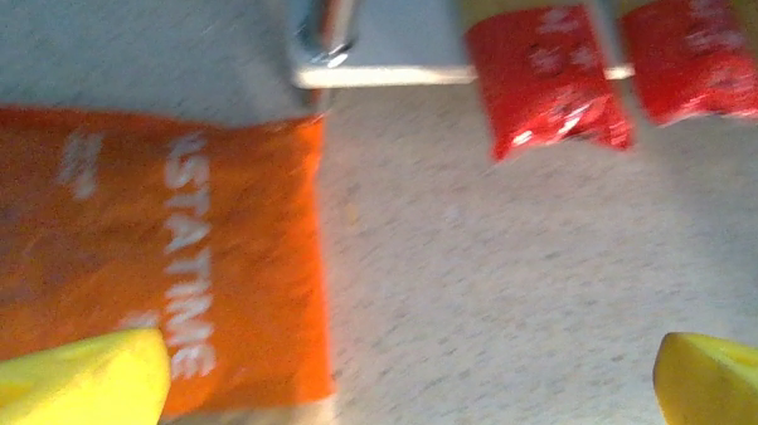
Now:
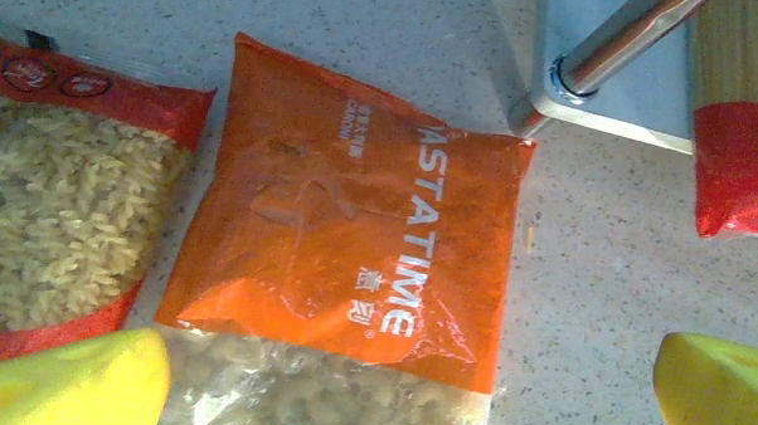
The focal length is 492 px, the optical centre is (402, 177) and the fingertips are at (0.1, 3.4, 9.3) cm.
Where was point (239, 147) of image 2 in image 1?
out of view
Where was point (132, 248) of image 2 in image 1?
out of view
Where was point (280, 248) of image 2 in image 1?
[8, 332]
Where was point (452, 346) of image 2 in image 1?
[264, 363]
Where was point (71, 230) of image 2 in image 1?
out of view
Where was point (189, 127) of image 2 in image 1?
out of view
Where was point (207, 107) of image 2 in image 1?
out of view
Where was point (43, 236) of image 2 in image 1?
out of view
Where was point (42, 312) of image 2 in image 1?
out of view
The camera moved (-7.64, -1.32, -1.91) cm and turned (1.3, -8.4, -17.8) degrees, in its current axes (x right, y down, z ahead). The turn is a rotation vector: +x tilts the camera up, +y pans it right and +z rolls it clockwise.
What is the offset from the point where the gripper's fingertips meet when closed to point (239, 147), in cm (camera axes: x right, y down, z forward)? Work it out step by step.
Match in image 1: out of view, so can't triangulate
Depth ≈ 23.2 cm
Right of the camera = (x − centre x) × depth ÷ focal length = (239 − 402) × 23.2 ÷ 492 = -7.7 cm
Down from the camera = (y − centre y) × depth ÷ focal length = (147 − 177) × 23.2 ÷ 492 = -1.4 cm
Offset = (right, down, depth) − fingertips = (-7.7, -1.4, 23.2) − (0.1, 3.4, 9.3) = (-7.8, -4.8, 13.9) cm
Is that point where the fingertips would close? no
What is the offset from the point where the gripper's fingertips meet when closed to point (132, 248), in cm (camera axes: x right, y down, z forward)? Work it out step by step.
Match in image 1: out of view, so can't triangulate
Depth ≈ 22.7 cm
Right of the camera = (x − centre x) × depth ÷ focal length = (132 − 402) × 22.7 ÷ 492 = -12.5 cm
Down from the camera = (y − centre y) × depth ÷ focal length = (248 − 177) × 22.7 ÷ 492 = 3.3 cm
Offset = (right, down, depth) − fingertips = (-12.5, 3.3, 22.7) − (0.1, 3.4, 9.3) = (-12.6, -0.1, 13.4) cm
Is that point where the fingertips would close? no
